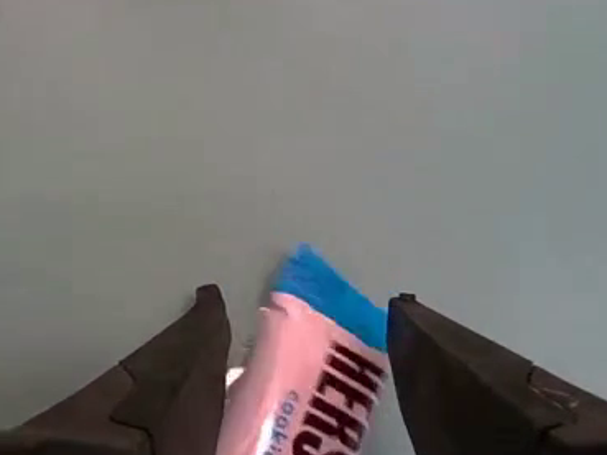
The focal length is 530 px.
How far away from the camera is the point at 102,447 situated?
0.045m

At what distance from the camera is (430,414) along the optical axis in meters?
0.087

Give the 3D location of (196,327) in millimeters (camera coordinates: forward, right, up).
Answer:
(88, -18, -17)

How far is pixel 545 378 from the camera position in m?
0.074

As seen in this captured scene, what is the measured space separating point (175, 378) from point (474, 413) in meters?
0.040

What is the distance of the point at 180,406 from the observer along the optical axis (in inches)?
2.66

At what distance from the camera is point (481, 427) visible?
0.072 metres

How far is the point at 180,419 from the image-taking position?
0.068 metres

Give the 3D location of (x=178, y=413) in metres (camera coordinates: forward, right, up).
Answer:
(0.067, -0.016, -0.024)

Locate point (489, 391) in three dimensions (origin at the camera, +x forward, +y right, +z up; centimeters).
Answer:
(7.0, 2.3, -2.1)

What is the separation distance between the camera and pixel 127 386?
6.7cm

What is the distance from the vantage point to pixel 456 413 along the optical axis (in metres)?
0.078

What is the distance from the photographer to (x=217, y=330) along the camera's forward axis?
8.8cm
